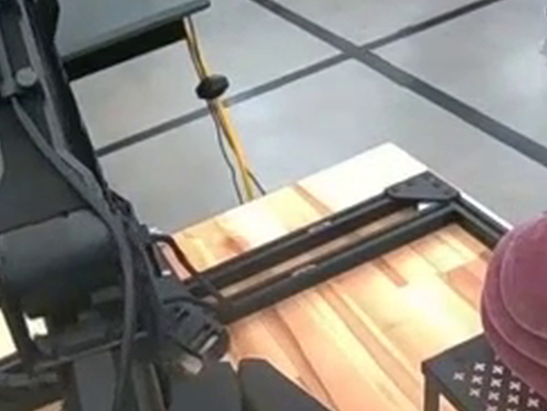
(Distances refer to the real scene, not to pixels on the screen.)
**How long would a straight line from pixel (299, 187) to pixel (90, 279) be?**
roughly 56.7 cm

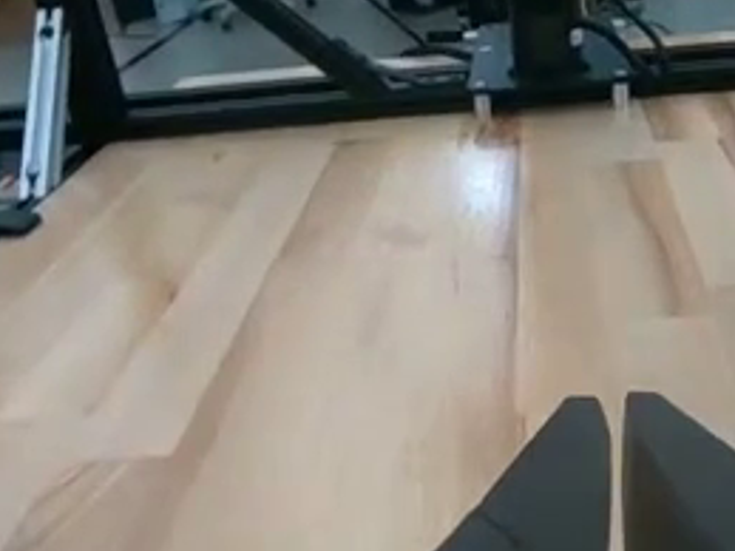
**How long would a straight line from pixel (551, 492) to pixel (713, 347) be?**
roughly 33.6 cm

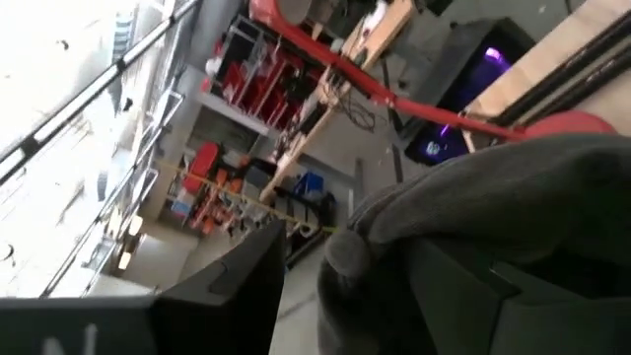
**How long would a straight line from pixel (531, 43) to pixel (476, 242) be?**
roughly 132.3 cm

